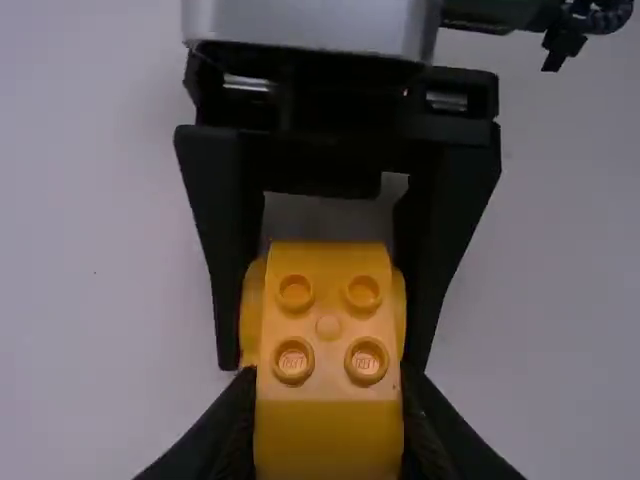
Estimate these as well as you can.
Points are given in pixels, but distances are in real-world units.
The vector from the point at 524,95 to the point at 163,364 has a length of 25 cm.
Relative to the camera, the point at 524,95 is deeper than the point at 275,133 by 13 cm.
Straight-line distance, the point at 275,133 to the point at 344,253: 4 cm.
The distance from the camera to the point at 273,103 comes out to 12 cm.
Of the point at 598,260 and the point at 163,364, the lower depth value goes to the point at 163,364.
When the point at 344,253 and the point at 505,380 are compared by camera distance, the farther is the point at 505,380.
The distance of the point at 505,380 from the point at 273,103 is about 13 cm.
